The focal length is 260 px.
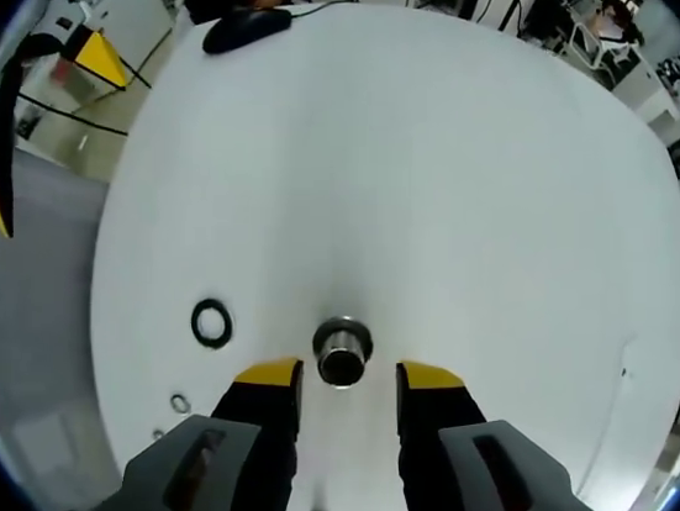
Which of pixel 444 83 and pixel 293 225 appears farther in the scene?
pixel 444 83

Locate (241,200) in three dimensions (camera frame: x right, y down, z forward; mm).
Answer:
(-72, -40, 178)

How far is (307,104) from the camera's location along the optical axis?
0.193 m

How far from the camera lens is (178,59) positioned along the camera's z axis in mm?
217

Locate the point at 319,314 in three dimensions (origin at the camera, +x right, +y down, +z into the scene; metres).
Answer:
(-0.013, 0.037, 0.164)

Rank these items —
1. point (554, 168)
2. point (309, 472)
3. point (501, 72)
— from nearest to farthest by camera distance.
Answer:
point (309, 472) < point (554, 168) < point (501, 72)

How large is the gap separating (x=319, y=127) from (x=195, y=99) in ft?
0.463

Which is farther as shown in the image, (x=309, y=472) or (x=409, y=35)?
(x=409, y=35)

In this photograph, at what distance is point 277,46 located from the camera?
21.1 cm

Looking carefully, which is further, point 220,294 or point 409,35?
point 409,35

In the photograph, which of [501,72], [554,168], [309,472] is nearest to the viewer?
[309,472]

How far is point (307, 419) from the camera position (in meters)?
0.151

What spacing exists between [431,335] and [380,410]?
0.061 metres

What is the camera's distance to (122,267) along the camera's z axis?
171 mm

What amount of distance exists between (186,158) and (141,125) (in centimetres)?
10.5

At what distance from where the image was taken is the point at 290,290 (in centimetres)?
16.7

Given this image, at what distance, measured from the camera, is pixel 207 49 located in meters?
0.203

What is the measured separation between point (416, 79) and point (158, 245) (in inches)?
10.61

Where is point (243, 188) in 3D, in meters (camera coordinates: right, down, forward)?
(-0.071, -0.049, 0.180)

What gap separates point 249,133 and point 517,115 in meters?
0.259

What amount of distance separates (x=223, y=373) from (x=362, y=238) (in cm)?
13.4

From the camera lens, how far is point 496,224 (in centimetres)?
17.3

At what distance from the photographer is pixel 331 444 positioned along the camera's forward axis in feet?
0.482
